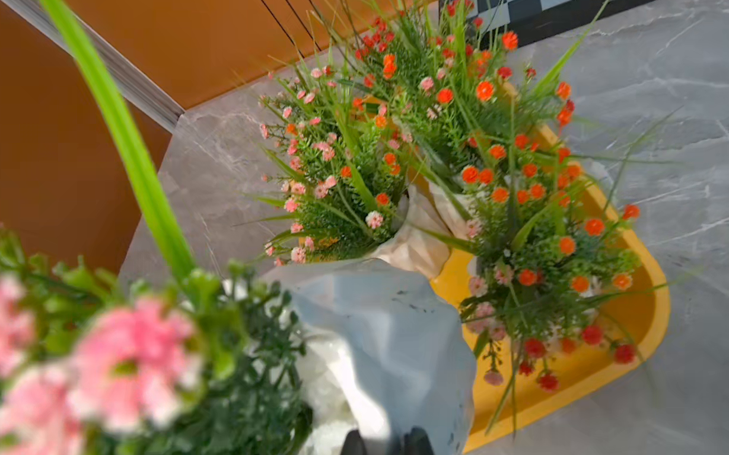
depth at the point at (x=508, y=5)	47 cm
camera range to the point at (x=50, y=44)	72 cm
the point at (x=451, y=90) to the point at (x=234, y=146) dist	53 cm
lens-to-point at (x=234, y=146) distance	70 cm
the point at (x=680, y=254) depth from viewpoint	30 cm
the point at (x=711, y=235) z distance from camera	30 cm
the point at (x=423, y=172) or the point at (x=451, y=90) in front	the point at (x=451, y=90)
